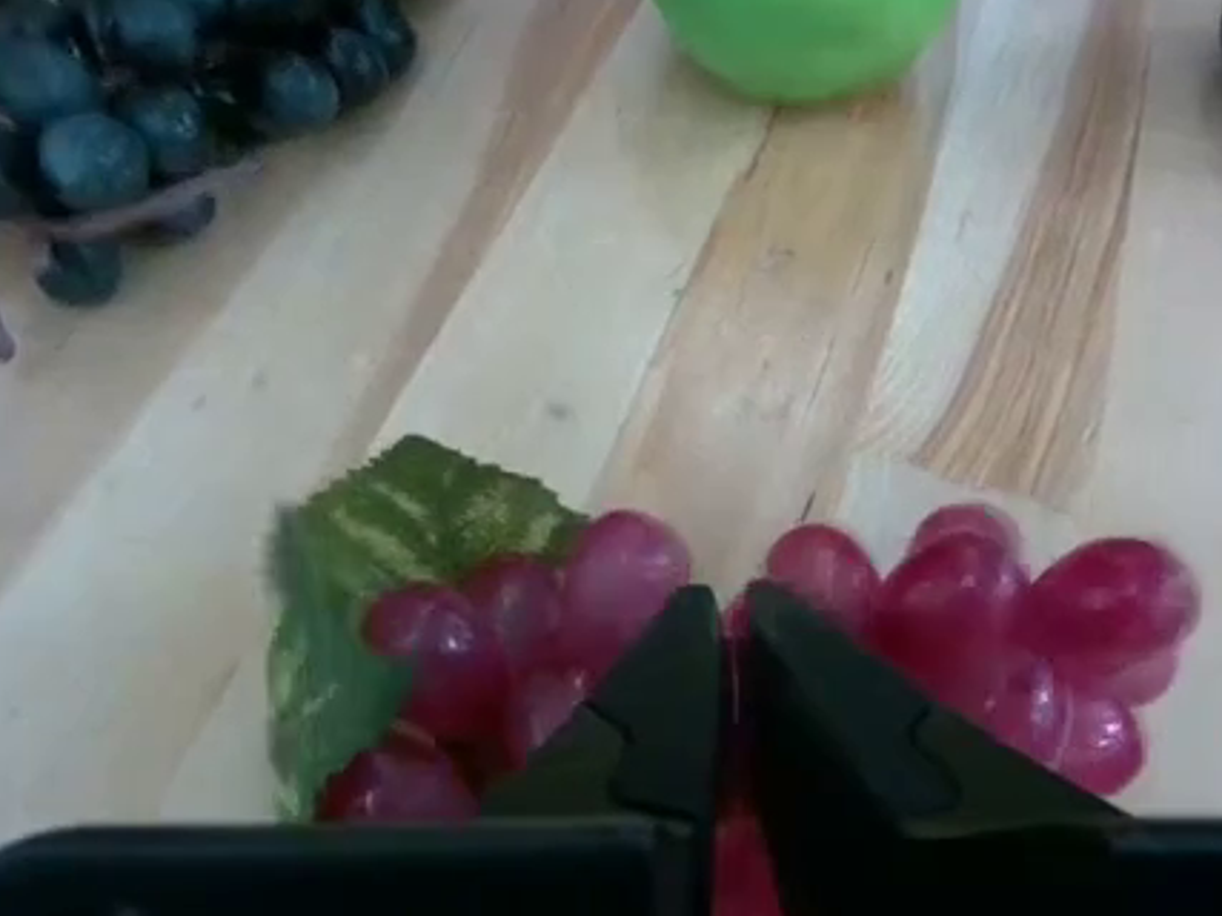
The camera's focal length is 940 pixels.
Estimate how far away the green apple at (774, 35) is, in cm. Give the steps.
Physical size ≈ 5.7 cm
Opposite edges: (673, 35), (934, 35)
Size in the image = 934 − 673 = 261 px
Distance = focal length × physical size / size in the image = 940 × 5.7 / 261 = 20.5 cm
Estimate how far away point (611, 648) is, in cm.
11.8
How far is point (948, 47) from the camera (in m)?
0.24
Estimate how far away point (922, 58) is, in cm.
23.6
